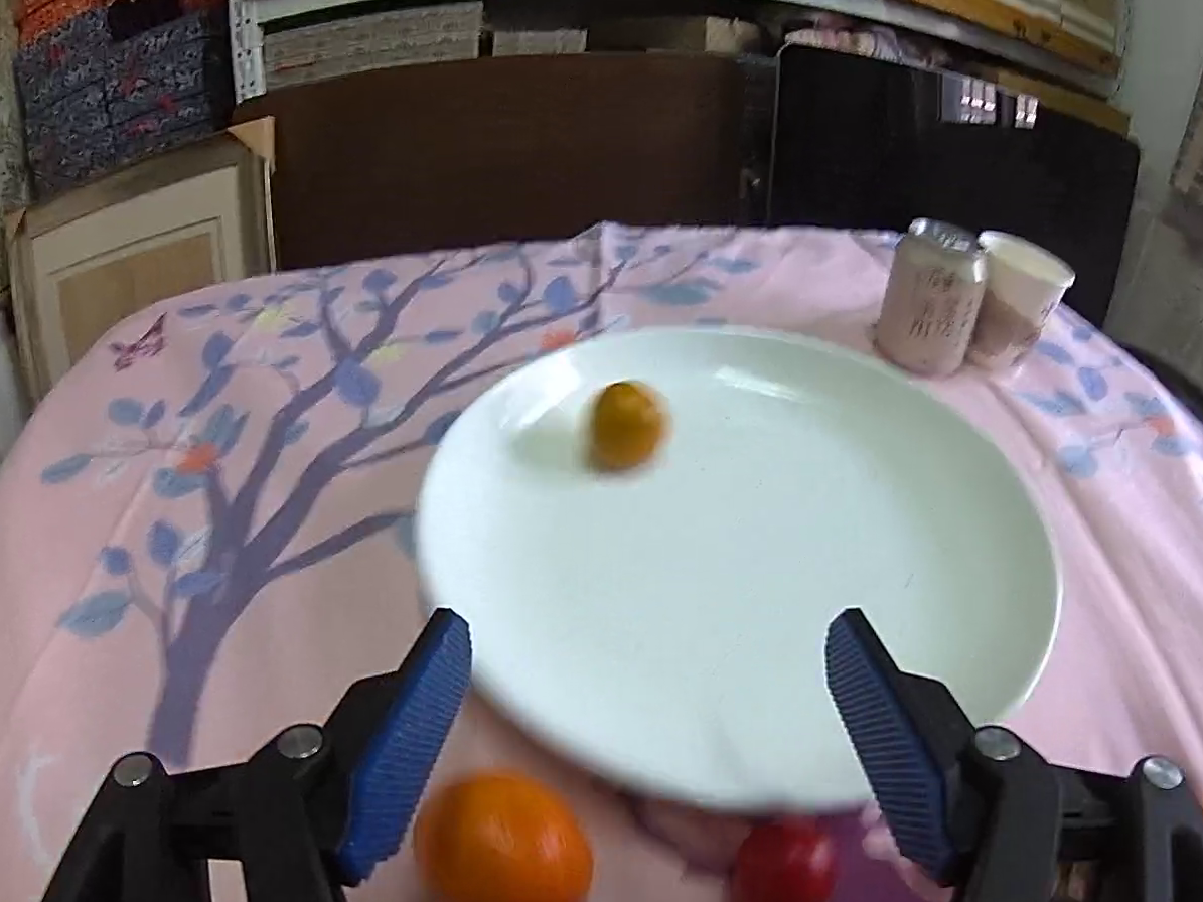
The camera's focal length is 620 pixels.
If the image is read out row by row starting from the top, is the orange at [500, 843] reached before the smooth amber-orange fruit at [629, 416]? -> no
Which of the orange at [500, 843] or the smooth amber-orange fruit at [629, 416] survives longer if the picture is cropped upward from its bottom? -> the smooth amber-orange fruit
